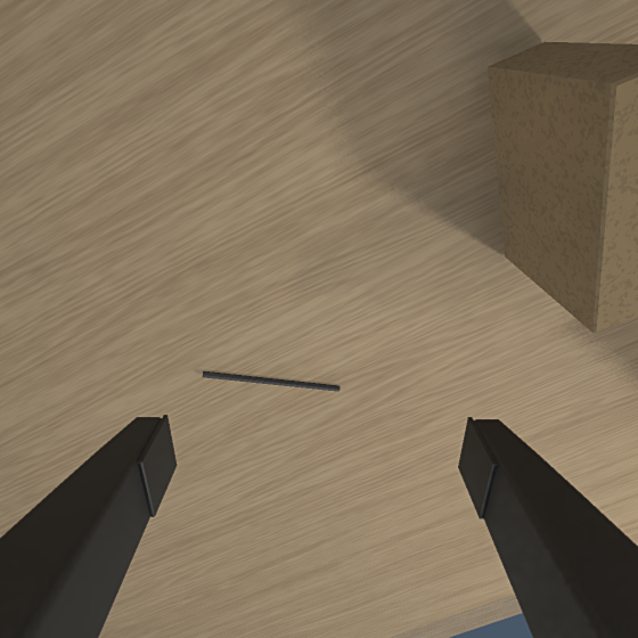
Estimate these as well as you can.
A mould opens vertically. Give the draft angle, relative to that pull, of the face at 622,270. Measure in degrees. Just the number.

90

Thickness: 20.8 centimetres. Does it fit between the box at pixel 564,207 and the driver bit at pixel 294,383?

no

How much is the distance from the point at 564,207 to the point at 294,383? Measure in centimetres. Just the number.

15.1

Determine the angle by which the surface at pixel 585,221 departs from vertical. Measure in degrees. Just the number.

0

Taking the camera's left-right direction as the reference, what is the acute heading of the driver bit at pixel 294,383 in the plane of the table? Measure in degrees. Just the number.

16

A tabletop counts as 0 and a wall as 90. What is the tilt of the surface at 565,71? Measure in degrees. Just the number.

90

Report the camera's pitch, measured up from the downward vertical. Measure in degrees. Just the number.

36

